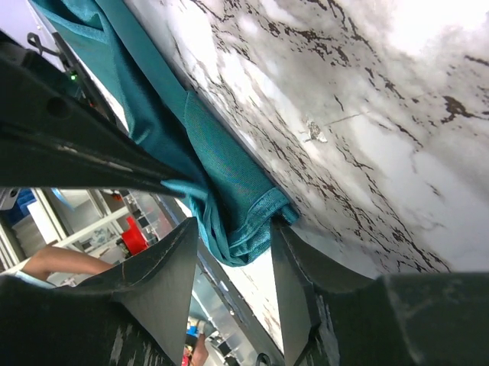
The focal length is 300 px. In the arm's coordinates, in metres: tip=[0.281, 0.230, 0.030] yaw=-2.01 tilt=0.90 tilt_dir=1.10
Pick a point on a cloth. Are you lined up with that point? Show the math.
Cloth: pixel (233, 200)
Going straight down, the gripper lands at: (240, 220)
Gap right in the image ~ -0.008 m
Gap up in the image ~ 0.007 m
Image right, in the arm's axes = (cos(yaw), sin(yaw)) = (cos(-2.01), sin(-2.01)) = (-0.425, -0.905)
Image up, in the arm's axes = (-sin(yaw), cos(yaw)) = (0.905, -0.425)
Move = gap right * image right + gap up * image up = -0.008 * (-0.425, -0.905) + 0.007 * (0.905, -0.425) = (0.010, 0.004) m
Goal = tip + move = (0.281, 0.230) + (0.010, 0.004) = (0.291, 0.234) m
Length of the move = sqrt(0.010**2 + 0.004**2) = 0.011 m
Lined up (within 0.02 m)? 0.011 < 0.02, so yes
